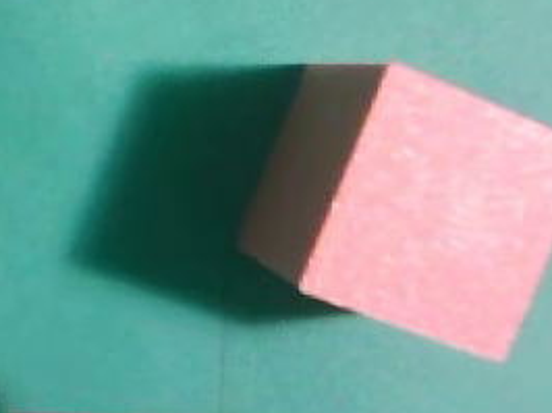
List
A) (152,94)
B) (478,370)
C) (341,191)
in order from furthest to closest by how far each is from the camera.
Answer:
1. (478,370)
2. (152,94)
3. (341,191)

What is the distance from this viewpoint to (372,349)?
0.17 m

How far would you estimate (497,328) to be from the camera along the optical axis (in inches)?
5.33

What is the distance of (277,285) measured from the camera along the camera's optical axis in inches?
6.22

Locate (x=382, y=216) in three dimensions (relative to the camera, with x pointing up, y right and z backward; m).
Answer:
(-0.001, 0.013, -0.129)

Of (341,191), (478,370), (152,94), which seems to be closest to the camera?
(341,191)

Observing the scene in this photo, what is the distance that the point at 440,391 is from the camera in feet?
0.56

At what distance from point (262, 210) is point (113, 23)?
0.04m

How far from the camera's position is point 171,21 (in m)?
0.15

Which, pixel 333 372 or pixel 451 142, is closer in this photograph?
pixel 451 142

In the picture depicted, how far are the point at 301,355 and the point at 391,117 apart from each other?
0.160 ft

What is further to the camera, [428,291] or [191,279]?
[191,279]

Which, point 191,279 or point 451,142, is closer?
point 451,142

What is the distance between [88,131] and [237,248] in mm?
29

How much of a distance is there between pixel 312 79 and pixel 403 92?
0.081 feet

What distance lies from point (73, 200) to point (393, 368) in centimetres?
5.8

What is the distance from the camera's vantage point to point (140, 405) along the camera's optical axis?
0.506ft

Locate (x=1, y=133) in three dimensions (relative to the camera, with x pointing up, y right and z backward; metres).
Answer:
(0.010, -0.039, -0.142)

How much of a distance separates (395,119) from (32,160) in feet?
0.17

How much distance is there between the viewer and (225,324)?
0.513 feet

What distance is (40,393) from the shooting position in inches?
5.88

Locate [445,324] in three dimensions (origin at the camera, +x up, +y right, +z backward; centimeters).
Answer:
(-1.5, 2.1, -13.3)

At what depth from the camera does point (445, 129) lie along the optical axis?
5.11 inches
